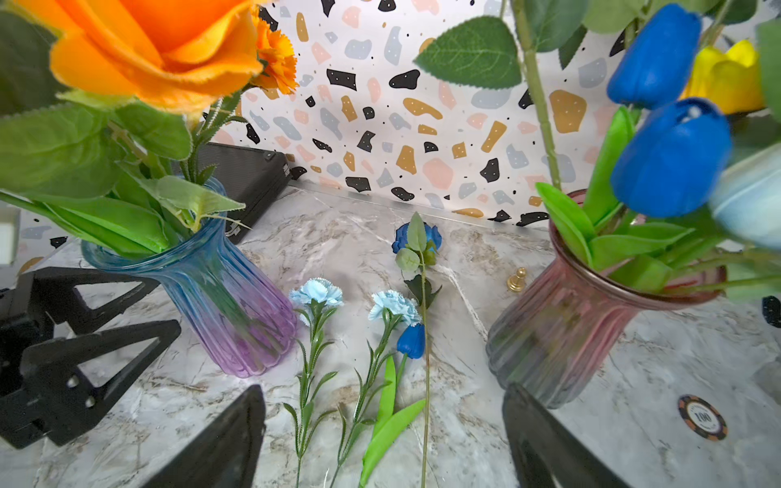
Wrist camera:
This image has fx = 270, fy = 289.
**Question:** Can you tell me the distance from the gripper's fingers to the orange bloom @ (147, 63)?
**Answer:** 12.1 cm in a straight line.

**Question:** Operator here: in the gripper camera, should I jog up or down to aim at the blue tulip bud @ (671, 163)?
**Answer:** Up, toward the blue tulip bud @ (671, 163).

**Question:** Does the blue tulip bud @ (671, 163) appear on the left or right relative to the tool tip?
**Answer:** Confirmed: right.

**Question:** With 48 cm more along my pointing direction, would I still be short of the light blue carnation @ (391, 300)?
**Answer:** no

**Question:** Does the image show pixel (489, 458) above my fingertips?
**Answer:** No.

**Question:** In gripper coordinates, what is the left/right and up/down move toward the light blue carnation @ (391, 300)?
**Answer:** It's 0.6 cm right and 12.6 cm down.

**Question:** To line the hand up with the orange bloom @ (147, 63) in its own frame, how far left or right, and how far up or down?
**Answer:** It's 6.9 cm left and 9.6 cm up in the gripper's frame.

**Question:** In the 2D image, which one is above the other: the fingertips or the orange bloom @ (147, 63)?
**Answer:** In the 2D image, the orange bloom @ (147, 63) is above the fingertips.

